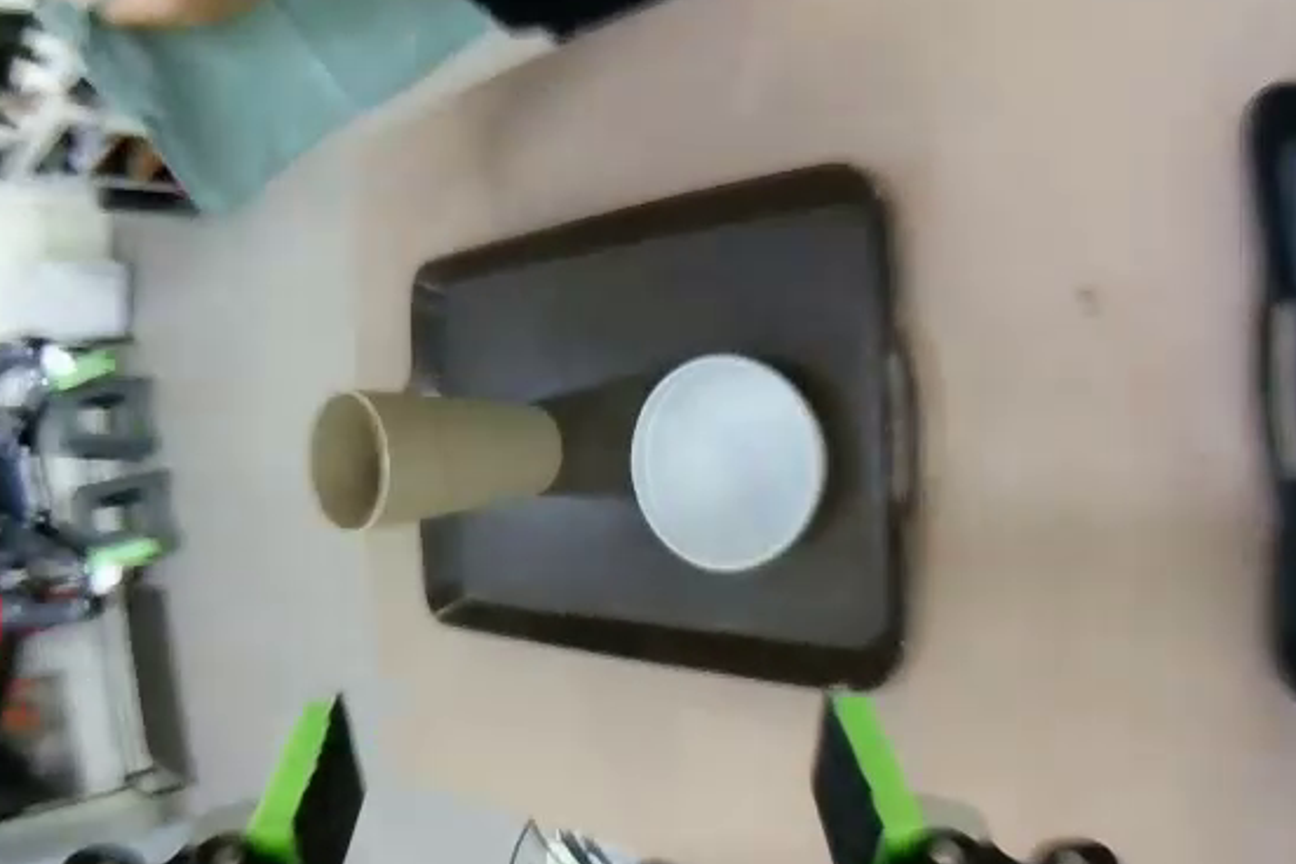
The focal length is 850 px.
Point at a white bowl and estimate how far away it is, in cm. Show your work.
Location: (731, 451)
Endpoints: (656, 534), (797, 393)
Apparent span = sqrt((797 - 656)**2 + (534 - 393)**2) = 199 px
True span ~ 11.2 cm
Distance = focal length * true span / apparent span = 850 * 11.2 / 199 = 47.8 cm
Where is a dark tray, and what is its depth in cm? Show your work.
Location: (569, 318)
Endpoints: (654, 203), (675, 663)
Apparent span = sqrt((675 - 654)**2 + (663 - 203)**2) = 460 px
True span ~ 28.9 cm
Distance = focal length * true span / apparent span = 850 * 28.9 / 460 = 53.4 cm
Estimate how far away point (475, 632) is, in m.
0.681
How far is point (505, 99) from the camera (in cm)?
62.4
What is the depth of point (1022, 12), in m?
0.368
